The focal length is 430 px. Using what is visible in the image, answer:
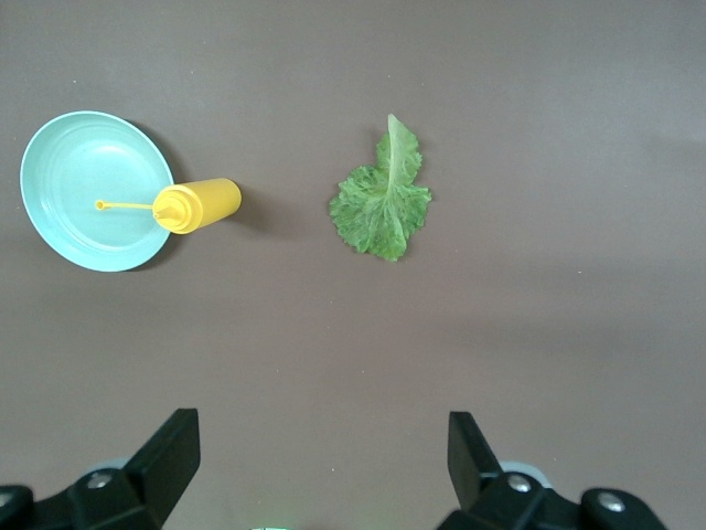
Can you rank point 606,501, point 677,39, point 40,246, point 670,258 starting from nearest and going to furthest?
point 606,501
point 677,39
point 670,258
point 40,246

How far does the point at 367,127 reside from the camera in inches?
20.42

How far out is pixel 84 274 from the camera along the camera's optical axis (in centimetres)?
58.4

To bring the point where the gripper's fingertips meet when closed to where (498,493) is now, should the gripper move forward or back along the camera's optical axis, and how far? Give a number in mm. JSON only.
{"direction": "back", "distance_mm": 62}

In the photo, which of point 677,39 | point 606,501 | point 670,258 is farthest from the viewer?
point 670,258

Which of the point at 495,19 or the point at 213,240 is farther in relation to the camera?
the point at 213,240

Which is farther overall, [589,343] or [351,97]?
[589,343]

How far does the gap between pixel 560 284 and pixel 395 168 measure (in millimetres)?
266

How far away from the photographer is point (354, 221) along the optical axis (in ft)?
1.779

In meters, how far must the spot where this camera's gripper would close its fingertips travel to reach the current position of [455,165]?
0.427

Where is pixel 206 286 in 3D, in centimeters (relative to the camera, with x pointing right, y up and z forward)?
(-20.3, -2.6, 58.0)

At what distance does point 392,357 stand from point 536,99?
0.373m

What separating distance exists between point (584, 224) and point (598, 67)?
7.21 inches

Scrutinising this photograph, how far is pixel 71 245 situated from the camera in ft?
1.825

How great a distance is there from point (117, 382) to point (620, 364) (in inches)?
28.12

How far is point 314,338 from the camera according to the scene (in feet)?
1.938

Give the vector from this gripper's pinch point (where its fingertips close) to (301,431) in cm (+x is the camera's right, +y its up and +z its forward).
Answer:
(-6.9, -18.2, 46.4)

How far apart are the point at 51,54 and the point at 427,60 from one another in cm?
45.5

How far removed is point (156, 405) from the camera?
2.062 ft

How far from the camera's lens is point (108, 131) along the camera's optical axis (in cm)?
52.1

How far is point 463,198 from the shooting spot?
534 mm

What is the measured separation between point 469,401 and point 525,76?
16.86 inches

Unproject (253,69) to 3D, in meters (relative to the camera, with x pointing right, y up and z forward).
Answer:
(-0.123, 0.237, 0.508)

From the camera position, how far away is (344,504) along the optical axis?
0.656 m

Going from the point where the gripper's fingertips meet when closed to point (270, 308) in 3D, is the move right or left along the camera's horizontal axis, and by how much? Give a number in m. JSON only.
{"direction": "left", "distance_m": 0.105}

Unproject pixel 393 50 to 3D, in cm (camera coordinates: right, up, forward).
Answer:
(4.4, 25.3, 49.6)
